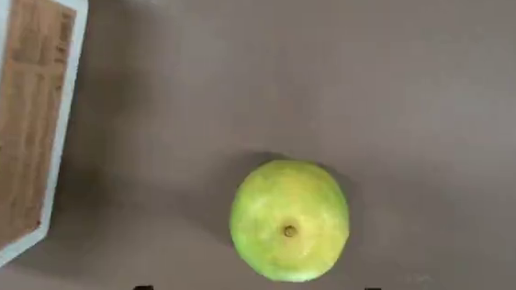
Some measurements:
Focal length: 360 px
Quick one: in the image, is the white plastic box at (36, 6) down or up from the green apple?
Up
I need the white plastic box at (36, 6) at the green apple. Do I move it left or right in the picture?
Right
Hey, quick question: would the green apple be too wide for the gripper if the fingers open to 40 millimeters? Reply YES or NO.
YES
